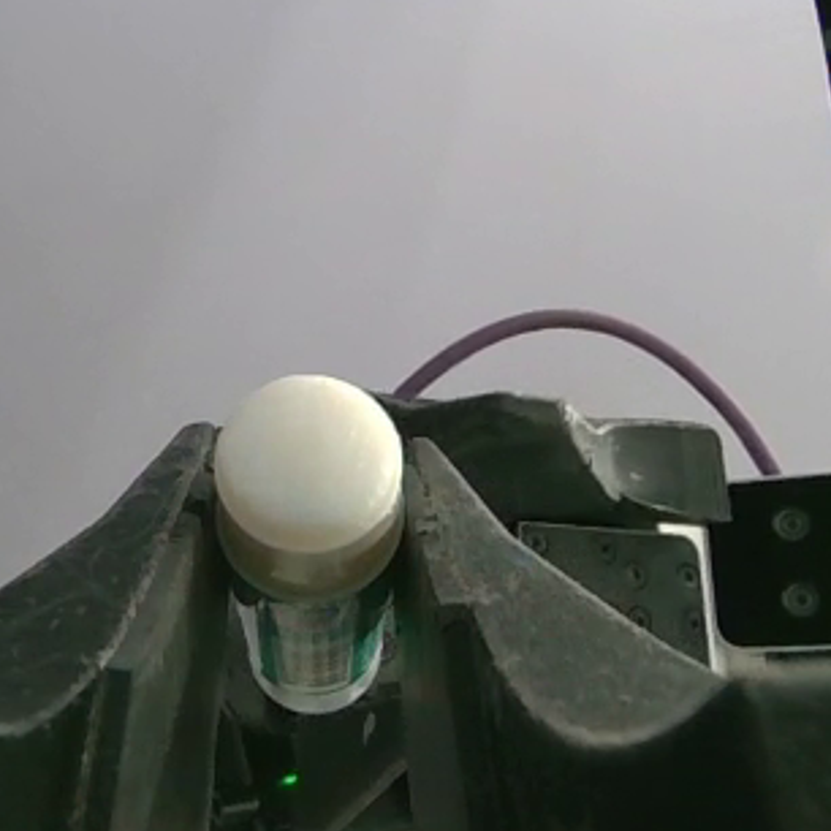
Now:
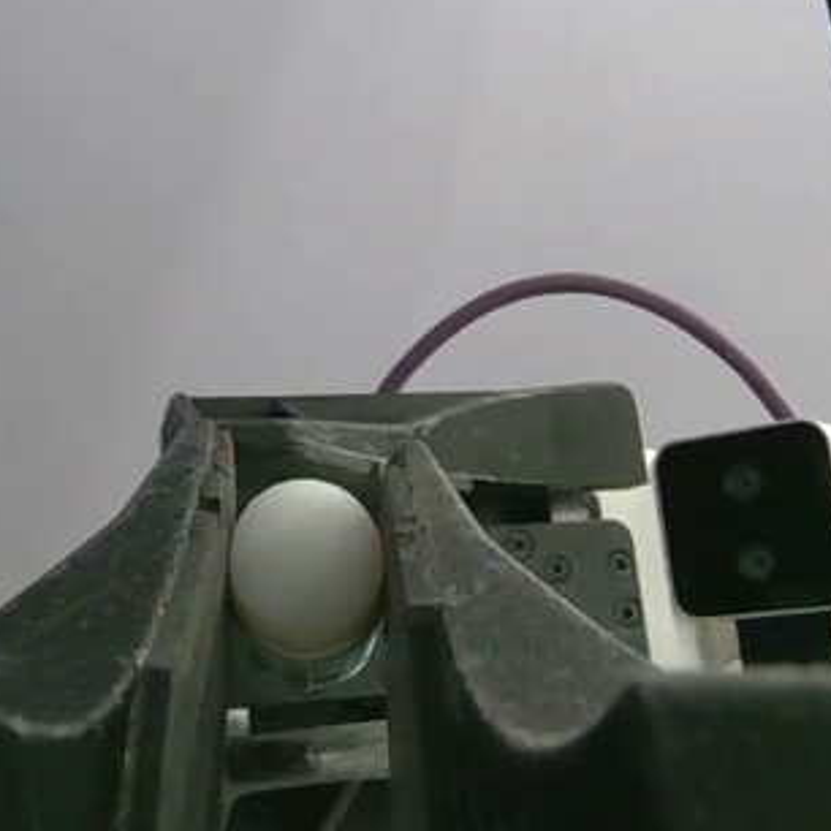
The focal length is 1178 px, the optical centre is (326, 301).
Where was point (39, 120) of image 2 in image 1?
[23, 119]
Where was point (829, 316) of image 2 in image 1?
[811, 336]
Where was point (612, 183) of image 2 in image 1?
[599, 198]
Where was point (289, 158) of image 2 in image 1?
[275, 165]
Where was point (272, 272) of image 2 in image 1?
[256, 279]
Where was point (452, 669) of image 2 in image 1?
on the gripper
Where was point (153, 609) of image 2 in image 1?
on the gripper
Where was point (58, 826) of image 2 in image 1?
on the gripper
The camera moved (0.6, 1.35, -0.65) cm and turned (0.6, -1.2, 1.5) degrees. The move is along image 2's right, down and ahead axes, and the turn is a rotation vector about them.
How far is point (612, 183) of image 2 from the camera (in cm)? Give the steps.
In image 1: (599, 198)
Lens distortion: small
Corrected for the turn = (599, 198) rotated by (-0.6, 1.2, -1.5) degrees = (622, 202)
Shift in y = 202 - 183 = 19 px
Pixels from centre = 202 - 301 = -99 px
Depth = (focal length * move down - pixels from centre * move ahead) / shift = (1178 * 1.35 - (-99) * (-0.65)) / 19 = (1590.3 - 64.35) / 19 = 1525.95 / 19 = 80.3 cm
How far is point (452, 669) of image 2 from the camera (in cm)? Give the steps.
In image 1: it moves with the camera, so can't triangulate
Depth ~ 7.4 cm
